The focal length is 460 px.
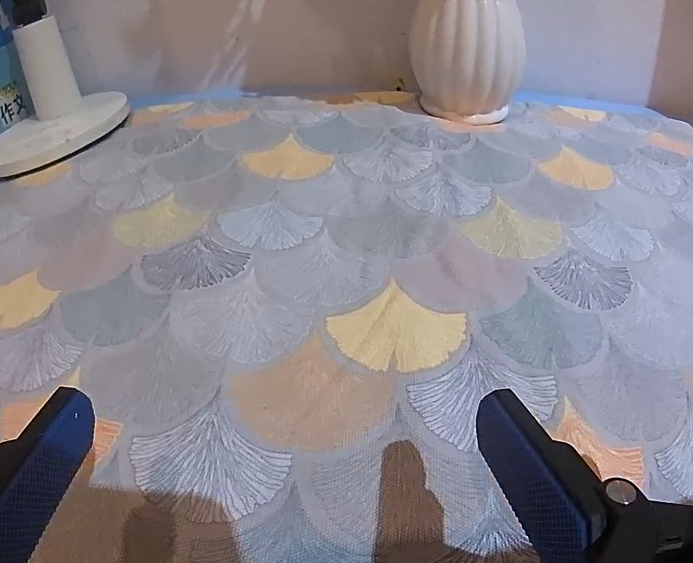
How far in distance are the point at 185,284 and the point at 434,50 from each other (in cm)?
23.9

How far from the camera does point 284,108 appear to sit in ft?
1.152

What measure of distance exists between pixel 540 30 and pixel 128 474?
1.509ft

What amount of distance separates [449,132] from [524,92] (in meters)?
0.154

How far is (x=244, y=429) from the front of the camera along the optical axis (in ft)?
0.504

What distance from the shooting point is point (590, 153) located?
29.6 cm

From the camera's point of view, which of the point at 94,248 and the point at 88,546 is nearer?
the point at 88,546

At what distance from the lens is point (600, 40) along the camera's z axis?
362 millimetres

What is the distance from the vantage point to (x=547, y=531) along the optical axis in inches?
2.83

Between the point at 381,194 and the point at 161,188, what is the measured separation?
13.4cm

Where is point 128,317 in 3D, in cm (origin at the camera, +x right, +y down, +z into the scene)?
(-9.6, 1.7, 19.0)

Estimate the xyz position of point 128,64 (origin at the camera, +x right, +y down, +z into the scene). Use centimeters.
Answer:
(-21.8, -22.3, 39.9)

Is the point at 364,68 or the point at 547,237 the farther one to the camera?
the point at 364,68

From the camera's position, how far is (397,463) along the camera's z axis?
0.477ft

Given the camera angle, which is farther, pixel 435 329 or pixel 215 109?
pixel 215 109

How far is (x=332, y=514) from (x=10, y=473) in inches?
3.86

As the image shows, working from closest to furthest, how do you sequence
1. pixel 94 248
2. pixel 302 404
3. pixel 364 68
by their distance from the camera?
pixel 302 404 < pixel 94 248 < pixel 364 68

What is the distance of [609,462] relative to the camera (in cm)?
13.9

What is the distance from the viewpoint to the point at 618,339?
0.588 ft

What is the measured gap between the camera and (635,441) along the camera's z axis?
14.4 cm

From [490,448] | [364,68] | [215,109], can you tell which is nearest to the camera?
[490,448]

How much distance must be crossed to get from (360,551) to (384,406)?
2.12 inches

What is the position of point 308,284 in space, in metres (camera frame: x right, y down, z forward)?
(-0.017, 0.001, 0.207)
